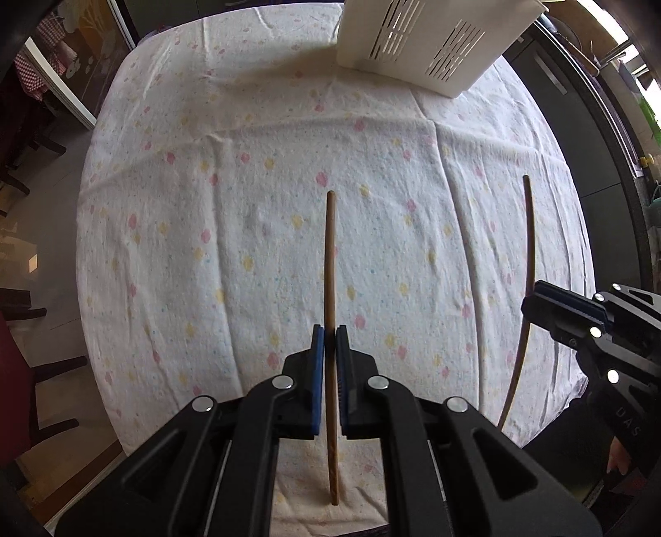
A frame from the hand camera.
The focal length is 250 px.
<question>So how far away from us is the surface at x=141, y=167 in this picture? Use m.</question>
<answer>Roughly 0.148m.</answer>
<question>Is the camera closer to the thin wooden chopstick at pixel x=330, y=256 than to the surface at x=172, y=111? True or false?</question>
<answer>True</answer>
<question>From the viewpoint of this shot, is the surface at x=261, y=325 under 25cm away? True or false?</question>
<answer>True</answer>
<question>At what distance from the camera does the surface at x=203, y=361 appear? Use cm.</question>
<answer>I'd estimate 14.5cm.</answer>
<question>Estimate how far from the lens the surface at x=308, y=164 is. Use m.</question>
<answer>Roughly 0.168m.</answer>
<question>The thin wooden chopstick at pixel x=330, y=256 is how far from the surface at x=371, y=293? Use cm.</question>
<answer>I get 4.8cm.</answer>
